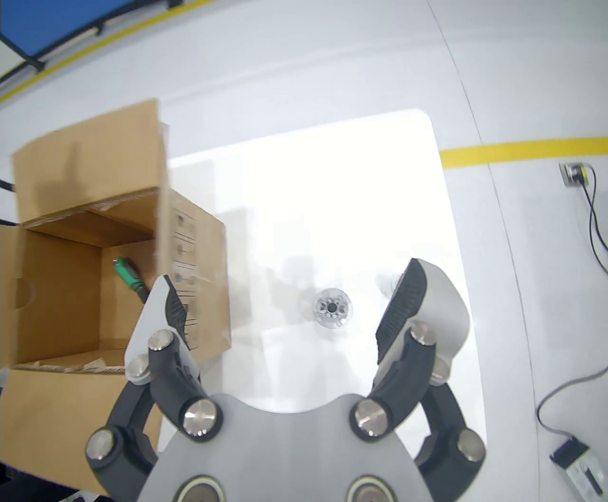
Tell me how far it is between point (525, 113) and point (226, 159). In centimetres, please. Digits only. -> 145.3
What's the depth to point (343, 47) in centimetres? Digits only. -> 126.2
Could you work out the distance between point (139, 15) and point (343, 47) in centimetres? Digits only. -> 174.7
how far is it point (435, 42) to point (361, 86)
In centimetres, please. Digits only. -> 50.7
